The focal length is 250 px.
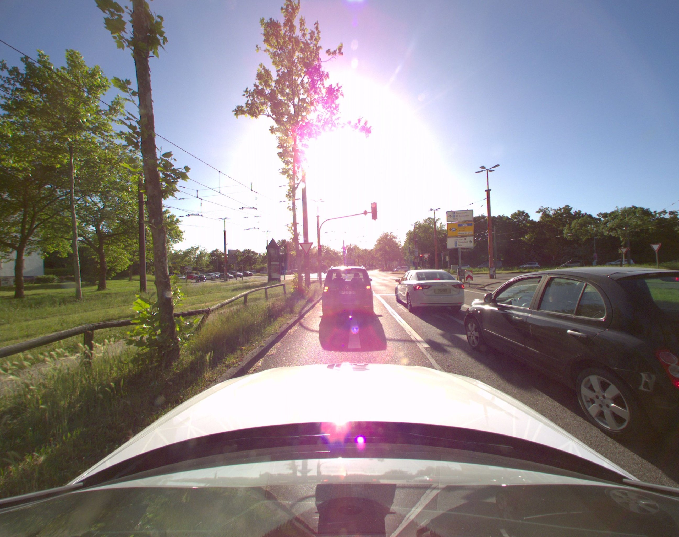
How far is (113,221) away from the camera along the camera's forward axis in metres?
25.3

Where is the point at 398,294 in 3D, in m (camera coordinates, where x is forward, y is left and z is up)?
(11.14, -2.40, -1.17)

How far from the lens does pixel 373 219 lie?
55.6ft

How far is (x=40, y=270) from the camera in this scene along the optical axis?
39.9m

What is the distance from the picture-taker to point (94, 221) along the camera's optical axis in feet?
75.8

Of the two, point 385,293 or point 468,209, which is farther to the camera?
point 468,209

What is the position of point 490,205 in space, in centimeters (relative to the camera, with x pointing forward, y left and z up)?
(2904, -1670, 692)

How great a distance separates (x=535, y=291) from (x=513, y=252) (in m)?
72.3

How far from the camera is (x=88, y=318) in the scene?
7.84 m

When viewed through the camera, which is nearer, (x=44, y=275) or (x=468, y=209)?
(x=468, y=209)

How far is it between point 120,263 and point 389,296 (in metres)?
34.5

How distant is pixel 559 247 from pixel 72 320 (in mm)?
78561

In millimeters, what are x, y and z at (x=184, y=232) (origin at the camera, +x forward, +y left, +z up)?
(31364, 19732, 4247)

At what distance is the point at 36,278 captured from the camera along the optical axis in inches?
1548

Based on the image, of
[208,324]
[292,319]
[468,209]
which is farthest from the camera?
[468,209]

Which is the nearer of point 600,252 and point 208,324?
point 208,324

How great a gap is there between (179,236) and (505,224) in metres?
65.1

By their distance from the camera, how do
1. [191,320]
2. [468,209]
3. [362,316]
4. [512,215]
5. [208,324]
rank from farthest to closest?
[512,215]
[468,209]
[362,316]
[208,324]
[191,320]

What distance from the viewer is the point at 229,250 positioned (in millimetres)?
54047

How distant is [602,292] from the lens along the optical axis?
251cm

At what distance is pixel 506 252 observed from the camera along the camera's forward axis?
201 feet

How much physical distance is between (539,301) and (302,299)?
9310mm

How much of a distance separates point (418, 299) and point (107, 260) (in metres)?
40.3
